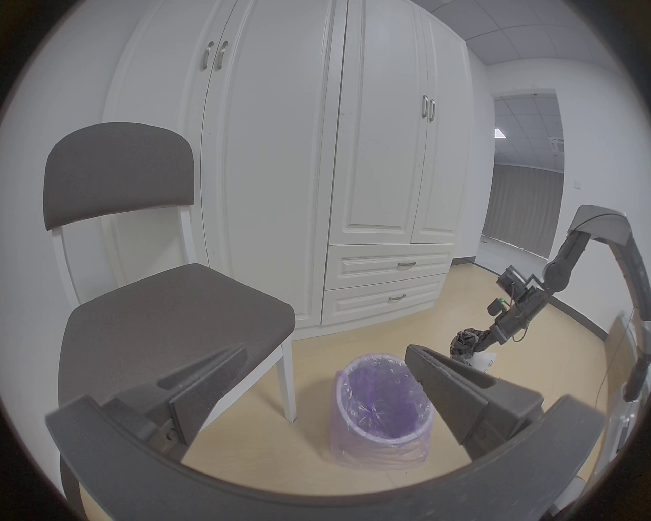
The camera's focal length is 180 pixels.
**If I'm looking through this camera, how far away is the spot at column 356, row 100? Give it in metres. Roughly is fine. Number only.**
0.45

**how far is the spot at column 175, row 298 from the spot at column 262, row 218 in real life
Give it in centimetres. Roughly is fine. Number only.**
33

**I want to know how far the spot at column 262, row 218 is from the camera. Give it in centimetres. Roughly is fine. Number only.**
51

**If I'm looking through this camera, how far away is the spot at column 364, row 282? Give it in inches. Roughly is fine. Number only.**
29

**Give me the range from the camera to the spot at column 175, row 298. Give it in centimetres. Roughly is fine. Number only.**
26

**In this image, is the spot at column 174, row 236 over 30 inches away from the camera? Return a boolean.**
False

